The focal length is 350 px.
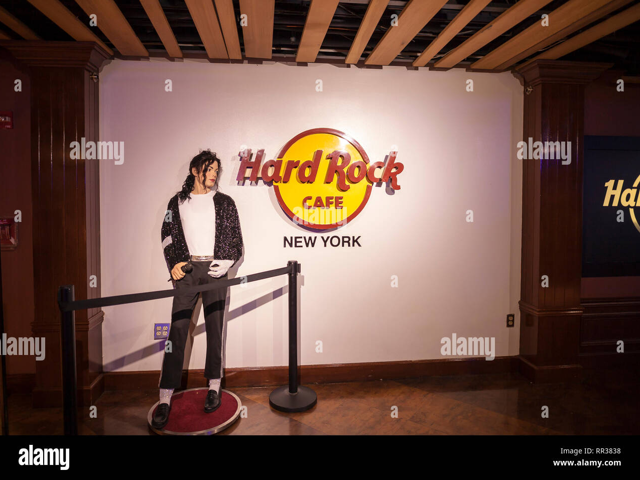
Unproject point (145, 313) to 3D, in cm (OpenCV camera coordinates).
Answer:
(-173, 73, 350)

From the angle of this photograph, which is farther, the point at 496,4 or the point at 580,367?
the point at 580,367

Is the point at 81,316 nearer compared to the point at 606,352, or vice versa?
the point at 81,316

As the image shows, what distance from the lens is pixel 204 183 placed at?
332 cm

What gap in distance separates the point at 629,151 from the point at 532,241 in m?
1.62

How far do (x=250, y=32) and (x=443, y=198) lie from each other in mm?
2441

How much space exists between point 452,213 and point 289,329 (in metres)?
2.11

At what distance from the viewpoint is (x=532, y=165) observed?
3755mm

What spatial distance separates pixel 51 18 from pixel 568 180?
4851mm

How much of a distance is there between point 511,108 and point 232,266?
3388mm

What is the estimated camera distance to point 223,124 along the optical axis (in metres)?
3.50

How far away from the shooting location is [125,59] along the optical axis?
11.1 ft

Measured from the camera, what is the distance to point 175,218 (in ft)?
10.6

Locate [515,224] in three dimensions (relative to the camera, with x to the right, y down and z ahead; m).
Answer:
(2.16, -0.17, 3.91)

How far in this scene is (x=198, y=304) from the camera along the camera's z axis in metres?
3.56

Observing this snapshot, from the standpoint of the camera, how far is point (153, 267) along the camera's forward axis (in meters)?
3.50

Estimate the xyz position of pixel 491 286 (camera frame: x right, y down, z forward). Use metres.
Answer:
(1.89, 0.52, 3.91)

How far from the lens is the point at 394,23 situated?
9.26 feet

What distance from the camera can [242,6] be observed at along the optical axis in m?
2.54

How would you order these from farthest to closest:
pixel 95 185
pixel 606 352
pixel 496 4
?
pixel 606 352
pixel 95 185
pixel 496 4

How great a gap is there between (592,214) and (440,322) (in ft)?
6.99

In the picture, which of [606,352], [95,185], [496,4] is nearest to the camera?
[496,4]
